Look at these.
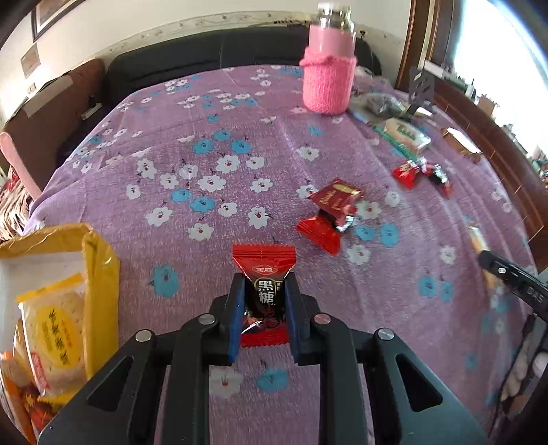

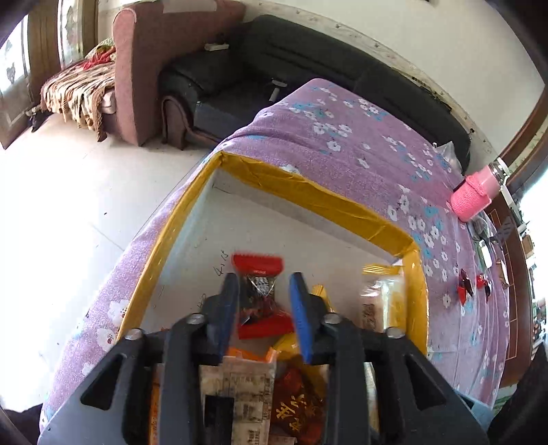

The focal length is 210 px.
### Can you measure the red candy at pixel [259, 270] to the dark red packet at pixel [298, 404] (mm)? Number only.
98

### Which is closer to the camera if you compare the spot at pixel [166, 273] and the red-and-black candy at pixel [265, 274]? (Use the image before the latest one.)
red-and-black candy at pixel [265, 274]

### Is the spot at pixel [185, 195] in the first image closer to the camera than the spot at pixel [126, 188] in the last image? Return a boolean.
True

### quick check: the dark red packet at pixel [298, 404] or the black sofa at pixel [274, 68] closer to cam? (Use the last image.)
dark red packet

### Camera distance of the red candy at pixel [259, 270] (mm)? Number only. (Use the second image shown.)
142

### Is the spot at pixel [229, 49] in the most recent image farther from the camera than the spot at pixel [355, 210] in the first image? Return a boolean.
True

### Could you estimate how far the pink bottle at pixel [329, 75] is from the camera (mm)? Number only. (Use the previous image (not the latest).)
234

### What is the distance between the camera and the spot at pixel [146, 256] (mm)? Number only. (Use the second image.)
142

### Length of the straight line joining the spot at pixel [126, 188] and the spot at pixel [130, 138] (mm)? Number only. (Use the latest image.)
361

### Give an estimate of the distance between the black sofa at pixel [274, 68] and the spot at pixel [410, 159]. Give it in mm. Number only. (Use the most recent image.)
1126

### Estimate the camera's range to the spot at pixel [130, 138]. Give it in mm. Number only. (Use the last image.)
1046

